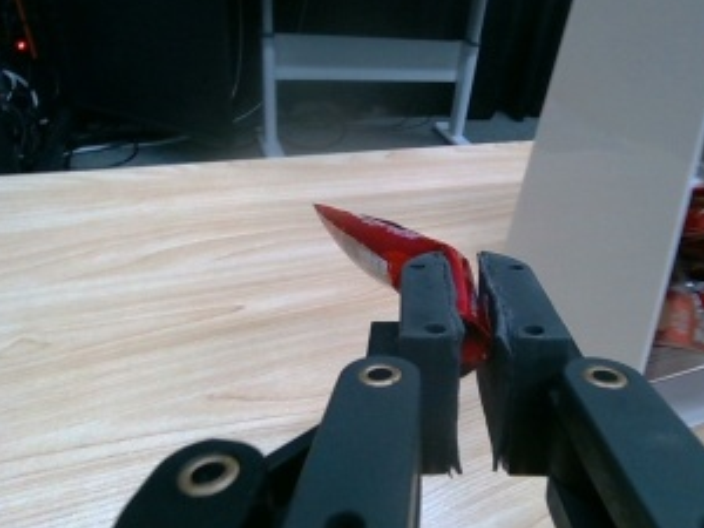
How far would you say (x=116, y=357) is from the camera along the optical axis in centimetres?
26.1

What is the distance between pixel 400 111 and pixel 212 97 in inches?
35.48

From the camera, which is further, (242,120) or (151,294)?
(242,120)

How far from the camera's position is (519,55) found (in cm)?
216.2

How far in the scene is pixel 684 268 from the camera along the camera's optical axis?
0.188 meters

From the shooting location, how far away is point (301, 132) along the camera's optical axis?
6.430 feet

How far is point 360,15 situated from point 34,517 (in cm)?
189.5

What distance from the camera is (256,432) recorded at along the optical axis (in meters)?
0.231

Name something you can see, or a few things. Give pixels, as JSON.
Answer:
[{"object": "red sachet", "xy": [383, 247]}]

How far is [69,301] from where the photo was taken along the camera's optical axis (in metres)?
0.291

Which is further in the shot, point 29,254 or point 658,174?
point 29,254

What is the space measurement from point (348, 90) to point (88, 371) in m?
2.031

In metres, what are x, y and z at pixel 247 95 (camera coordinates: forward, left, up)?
(1.837, 0.358, 0.591)

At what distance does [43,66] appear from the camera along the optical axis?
154.6 centimetres

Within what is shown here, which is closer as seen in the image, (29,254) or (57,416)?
(57,416)

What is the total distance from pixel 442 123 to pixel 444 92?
12.8 centimetres

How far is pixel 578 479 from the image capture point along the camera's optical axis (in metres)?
0.067

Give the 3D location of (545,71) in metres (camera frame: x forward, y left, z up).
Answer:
(2.193, -0.866, 0.862)
